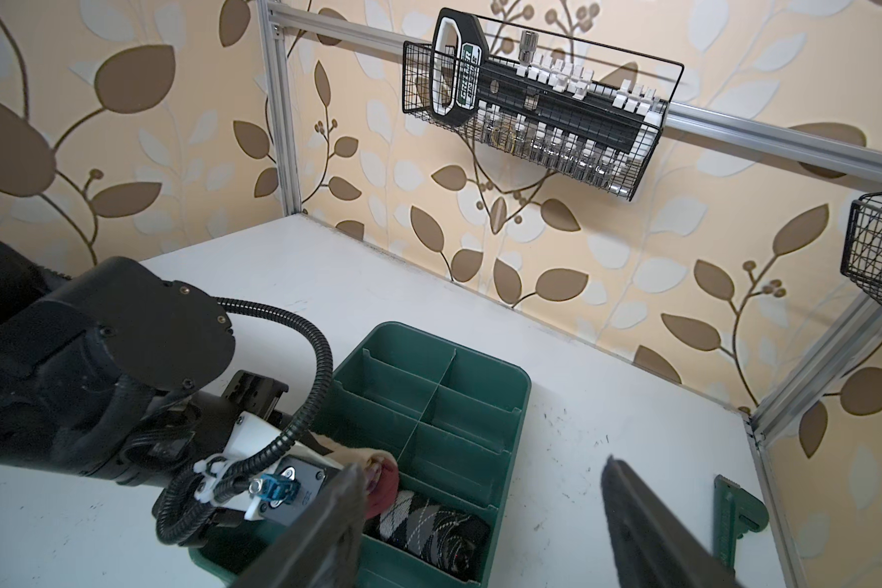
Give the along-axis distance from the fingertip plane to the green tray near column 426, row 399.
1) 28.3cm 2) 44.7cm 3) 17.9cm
1) 28.3cm
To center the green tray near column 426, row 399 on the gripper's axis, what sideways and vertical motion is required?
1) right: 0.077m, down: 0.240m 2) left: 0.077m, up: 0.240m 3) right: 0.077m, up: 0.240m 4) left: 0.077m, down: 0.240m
4) left: 0.077m, down: 0.240m
